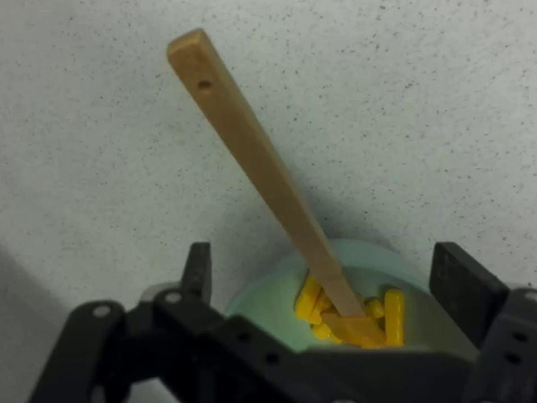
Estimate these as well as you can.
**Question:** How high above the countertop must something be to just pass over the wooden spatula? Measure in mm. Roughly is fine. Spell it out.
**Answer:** One hundred seventy millimetres

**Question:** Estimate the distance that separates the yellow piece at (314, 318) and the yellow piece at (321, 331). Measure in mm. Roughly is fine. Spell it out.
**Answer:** Nineteen millimetres

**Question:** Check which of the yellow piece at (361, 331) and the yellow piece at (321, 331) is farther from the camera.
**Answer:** The yellow piece at (321, 331)

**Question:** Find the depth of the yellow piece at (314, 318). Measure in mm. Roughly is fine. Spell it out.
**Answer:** Three hundred thirty-two millimetres

